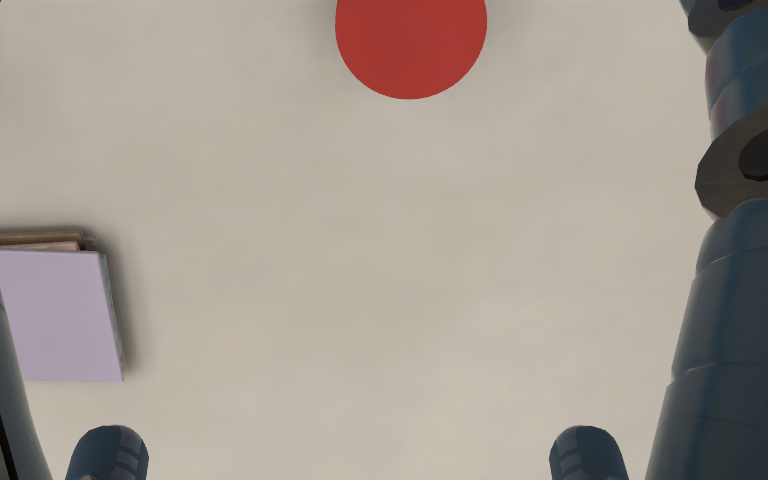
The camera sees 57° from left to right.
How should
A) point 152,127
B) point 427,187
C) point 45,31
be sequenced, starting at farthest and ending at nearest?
point 427,187 → point 152,127 → point 45,31

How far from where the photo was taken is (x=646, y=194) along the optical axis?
353 mm

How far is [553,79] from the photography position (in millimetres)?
316

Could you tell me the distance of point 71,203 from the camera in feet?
1.130

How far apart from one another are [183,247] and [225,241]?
0.022m

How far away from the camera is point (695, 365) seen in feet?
0.180

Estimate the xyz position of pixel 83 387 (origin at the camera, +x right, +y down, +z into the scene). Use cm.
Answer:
(-17.8, 8.8, 41.6)

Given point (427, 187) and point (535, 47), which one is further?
point (427, 187)

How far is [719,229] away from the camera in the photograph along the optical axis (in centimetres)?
6.1

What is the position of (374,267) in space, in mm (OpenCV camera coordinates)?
(-5, 15, 373)

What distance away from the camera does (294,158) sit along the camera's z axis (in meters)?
0.335

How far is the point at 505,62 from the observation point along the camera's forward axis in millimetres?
311

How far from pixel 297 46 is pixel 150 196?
0.107 m

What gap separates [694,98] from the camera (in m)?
0.324

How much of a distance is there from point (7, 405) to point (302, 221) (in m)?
0.305

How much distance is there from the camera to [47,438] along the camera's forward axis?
0.440m

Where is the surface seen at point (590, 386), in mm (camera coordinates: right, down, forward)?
(127, 90, 430)

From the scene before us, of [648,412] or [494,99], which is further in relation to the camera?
[648,412]

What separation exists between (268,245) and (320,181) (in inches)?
1.86

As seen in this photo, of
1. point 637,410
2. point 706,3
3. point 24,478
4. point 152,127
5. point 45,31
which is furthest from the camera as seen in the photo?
point 637,410

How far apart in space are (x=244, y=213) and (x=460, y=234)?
11.1 centimetres

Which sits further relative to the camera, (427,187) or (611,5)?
(427,187)

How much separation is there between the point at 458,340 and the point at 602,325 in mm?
83
